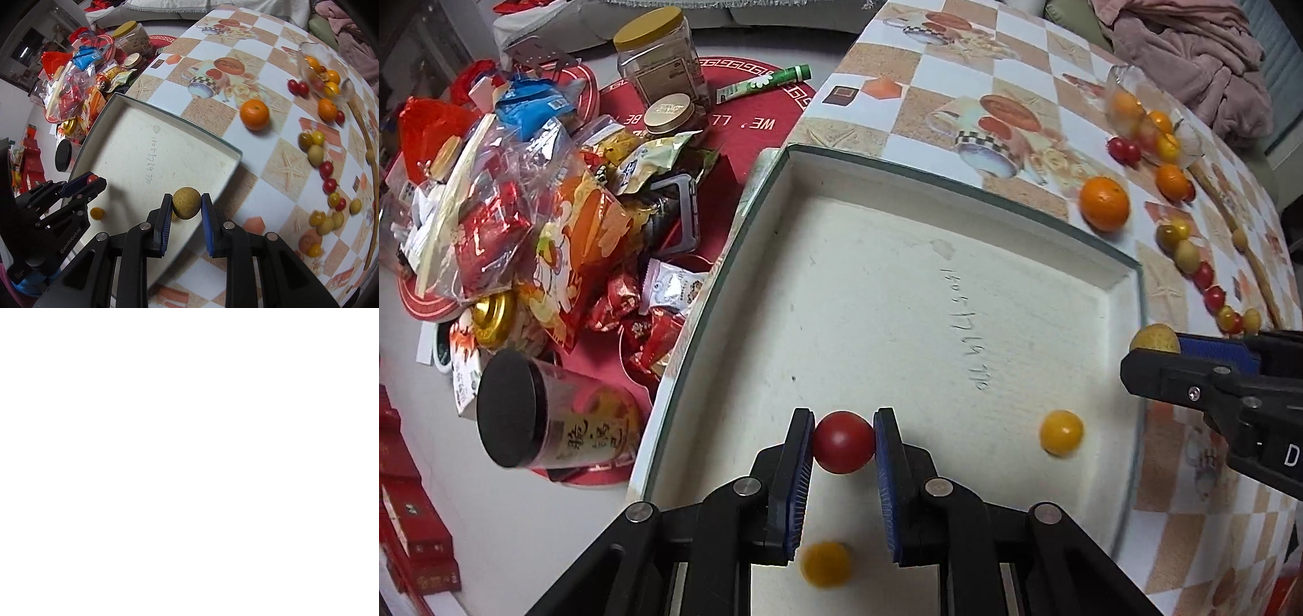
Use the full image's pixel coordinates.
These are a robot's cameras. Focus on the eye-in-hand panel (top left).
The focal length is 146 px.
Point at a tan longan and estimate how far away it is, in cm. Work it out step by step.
Position in the image: (186, 205)
Endpoints: (186, 186), (186, 220)
Size in pixels = 220 - 186 = 34 px
Actual size ≈ 2.7 cm
Distance from the camera = focal length * actual size / size in pixels = 146 * 2.7 / 34 = 11.6 cm
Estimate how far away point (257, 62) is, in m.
0.18
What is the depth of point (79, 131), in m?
0.47
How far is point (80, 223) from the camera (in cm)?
9.6
